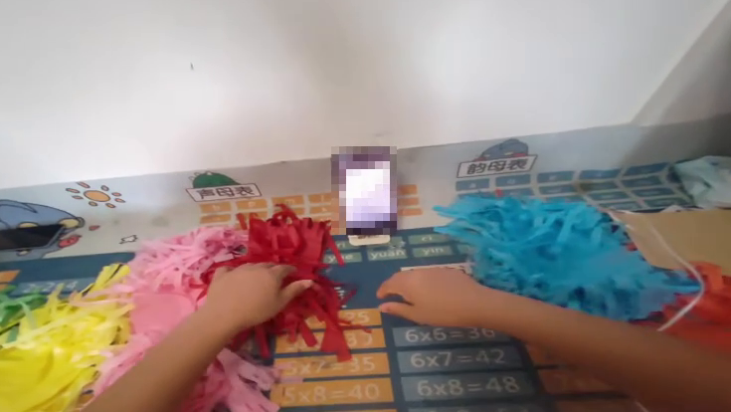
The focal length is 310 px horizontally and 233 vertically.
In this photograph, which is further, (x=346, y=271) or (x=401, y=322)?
(x=346, y=271)

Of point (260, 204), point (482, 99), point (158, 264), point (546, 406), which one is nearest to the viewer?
point (546, 406)

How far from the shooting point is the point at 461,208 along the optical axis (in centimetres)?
58.2

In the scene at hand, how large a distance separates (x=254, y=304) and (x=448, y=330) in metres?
0.243

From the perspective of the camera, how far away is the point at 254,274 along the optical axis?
0.328m

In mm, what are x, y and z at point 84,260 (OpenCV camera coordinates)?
(-500, 123, 511)

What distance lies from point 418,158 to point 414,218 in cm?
13.2

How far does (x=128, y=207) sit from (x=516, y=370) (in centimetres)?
71.7

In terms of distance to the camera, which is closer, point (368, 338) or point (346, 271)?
point (368, 338)

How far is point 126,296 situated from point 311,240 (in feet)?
0.923

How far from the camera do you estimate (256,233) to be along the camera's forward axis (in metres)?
0.493

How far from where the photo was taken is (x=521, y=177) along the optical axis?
623 mm

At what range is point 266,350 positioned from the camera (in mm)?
348

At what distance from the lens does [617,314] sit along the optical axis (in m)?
0.342

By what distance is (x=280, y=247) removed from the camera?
0.472 meters

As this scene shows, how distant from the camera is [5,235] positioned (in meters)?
0.580

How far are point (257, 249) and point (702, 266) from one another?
55.6cm

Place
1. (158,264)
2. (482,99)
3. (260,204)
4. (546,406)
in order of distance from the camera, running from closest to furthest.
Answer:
(546,406), (158,264), (482,99), (260,204)

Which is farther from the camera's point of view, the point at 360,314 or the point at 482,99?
the point at 482,99

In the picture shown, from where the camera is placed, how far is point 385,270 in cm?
45.9

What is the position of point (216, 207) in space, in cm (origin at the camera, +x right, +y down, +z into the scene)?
(-29.2, 0.2, 60.8)

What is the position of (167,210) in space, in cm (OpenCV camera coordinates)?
(-39.2, 0.9, 60.7)

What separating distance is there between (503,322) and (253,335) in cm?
30.2
